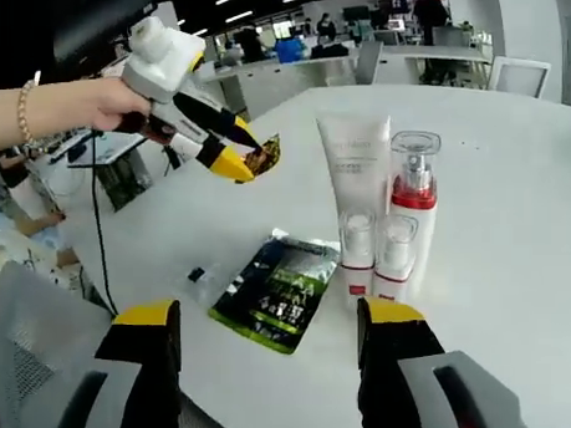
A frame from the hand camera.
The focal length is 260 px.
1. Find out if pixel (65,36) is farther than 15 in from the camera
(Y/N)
Y
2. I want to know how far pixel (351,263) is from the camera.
approx. 8 in
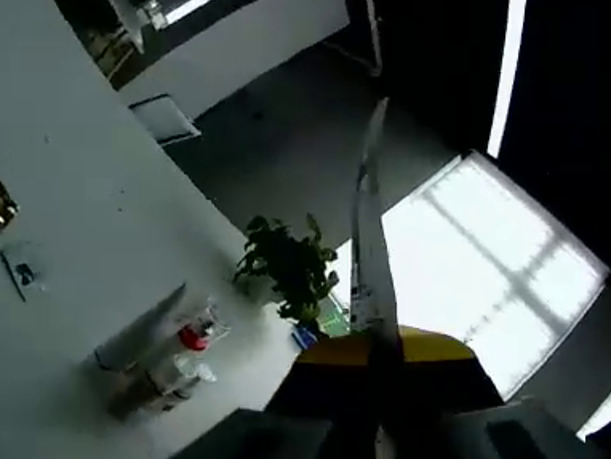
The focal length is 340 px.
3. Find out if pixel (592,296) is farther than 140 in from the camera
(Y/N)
N
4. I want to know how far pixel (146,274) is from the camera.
approx. 23 in
